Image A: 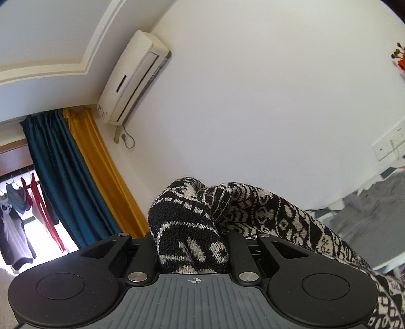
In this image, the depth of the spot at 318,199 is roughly 94 cm.
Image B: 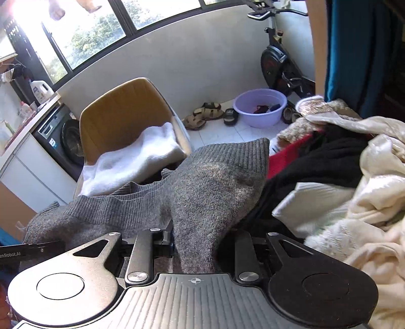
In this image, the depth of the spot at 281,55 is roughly 112 cm.
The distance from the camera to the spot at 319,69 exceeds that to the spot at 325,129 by 17 cm.
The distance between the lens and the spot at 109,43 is 130 cm.
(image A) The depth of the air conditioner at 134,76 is 126 cm.
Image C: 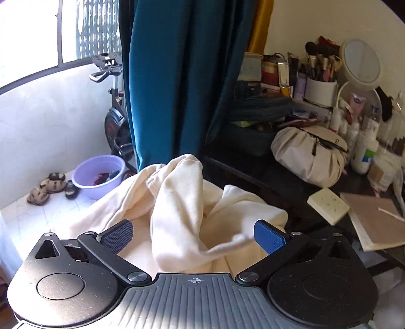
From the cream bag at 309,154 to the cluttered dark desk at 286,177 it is 8 cm.
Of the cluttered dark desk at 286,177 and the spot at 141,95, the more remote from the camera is the cluttered dark desk at 286,177.
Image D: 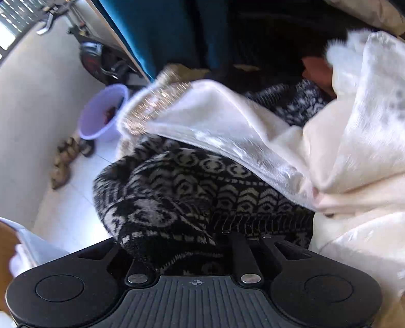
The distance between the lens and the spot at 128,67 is 81 cm.
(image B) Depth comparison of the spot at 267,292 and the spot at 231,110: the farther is the spot at 231,110.
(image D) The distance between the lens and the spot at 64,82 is 113 cm.
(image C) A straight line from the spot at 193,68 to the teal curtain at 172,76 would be 4 cm long.
